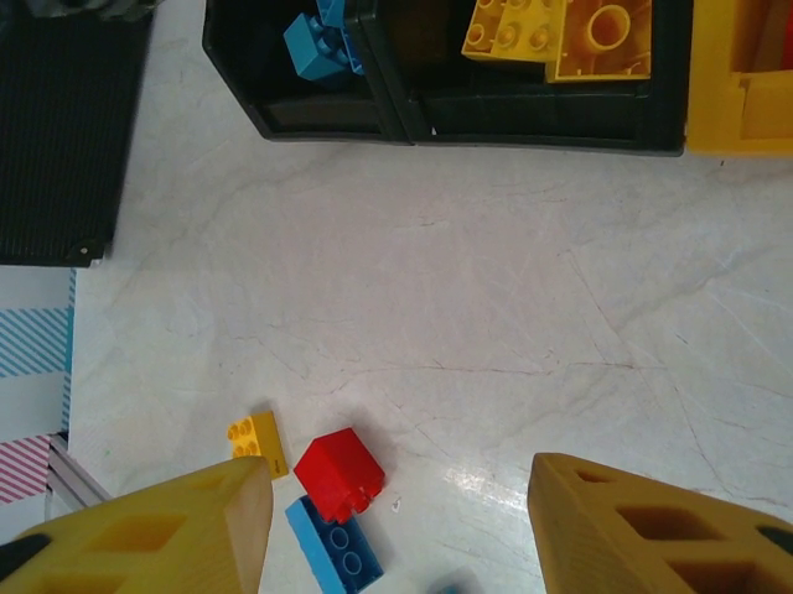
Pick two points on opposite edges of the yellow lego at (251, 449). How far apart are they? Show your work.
Real size ≈ 3.5 cm
Endpoints: (232, 455), (280, 442)
Apparent size = sqrt((280 - 232)^2 + (455 - 442)^2) = 50 px
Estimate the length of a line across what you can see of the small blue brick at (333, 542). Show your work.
Real size ≈ 3.6 cm
Endpoints: (306, 556), (359, 530)
Apparent size = sqrt((359 - 306)^2 + (556 - 530)^2) = 59 px
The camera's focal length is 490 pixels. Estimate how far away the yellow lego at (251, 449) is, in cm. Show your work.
Depth = focal length * real size / apparent size = 490 * 3.5 / 50 = 34.3 cm
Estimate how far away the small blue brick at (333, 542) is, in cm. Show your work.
Depth = focal length * real size / apparent size = 490 * 3.6 / 59 = 29.9 cm
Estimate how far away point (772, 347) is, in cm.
17.9
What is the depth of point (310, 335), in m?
0.335
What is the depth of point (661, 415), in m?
0.202
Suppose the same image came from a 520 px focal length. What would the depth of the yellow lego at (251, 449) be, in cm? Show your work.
Depth = focal length * real size / apparent size = 520 * 3.5 / 50 = 36.4 cm
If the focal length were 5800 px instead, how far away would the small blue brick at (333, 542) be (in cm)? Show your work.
Depth = focal length * real size / apparent size = 5800 * 3.6 / 59 = 353.9 cm
